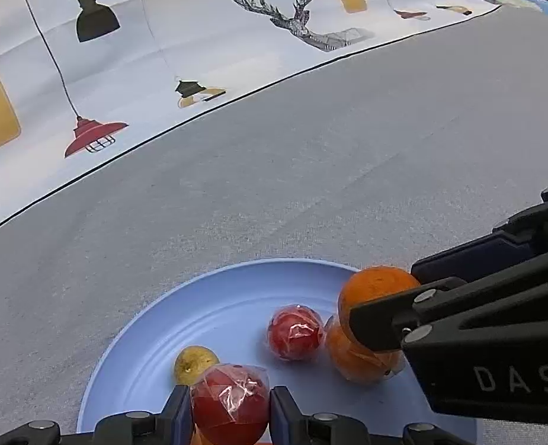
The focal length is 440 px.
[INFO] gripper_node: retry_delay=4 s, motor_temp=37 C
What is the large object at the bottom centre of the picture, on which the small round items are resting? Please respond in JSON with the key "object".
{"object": "plate"}
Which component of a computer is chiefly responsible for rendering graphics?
The graphics processing unit (GPU)
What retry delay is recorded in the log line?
The recorded retry delay is 4 s.
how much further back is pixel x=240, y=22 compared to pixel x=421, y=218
30.5 cm
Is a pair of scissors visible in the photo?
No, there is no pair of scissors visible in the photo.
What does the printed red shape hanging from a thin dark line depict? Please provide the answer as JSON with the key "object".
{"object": "hanging lamp"}
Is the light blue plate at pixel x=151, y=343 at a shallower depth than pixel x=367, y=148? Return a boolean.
true
